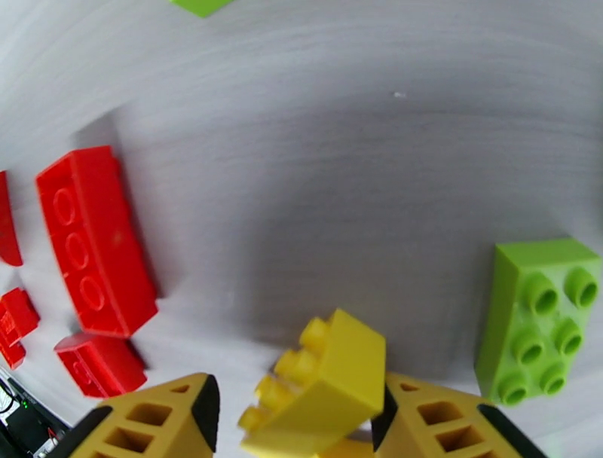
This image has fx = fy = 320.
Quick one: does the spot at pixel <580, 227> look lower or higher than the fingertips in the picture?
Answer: The spot at pixel <580, 227> is higher in the picture.
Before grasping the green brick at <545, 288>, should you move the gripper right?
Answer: Yes
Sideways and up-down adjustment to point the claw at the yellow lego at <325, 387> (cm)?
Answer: Depth aside, aligning with the yellow lego at <325, 387> needs a move of 0.3 cm to the right and 2.6 cm up.
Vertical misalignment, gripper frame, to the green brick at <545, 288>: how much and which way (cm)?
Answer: In the wrist camera image, the vertical offset of the green brick at <545, 288> from the gripper's pointing line is 4.7 cm up.
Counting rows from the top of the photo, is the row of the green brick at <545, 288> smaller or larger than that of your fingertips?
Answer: The row number is smaller for the green brick at <545, 288>.
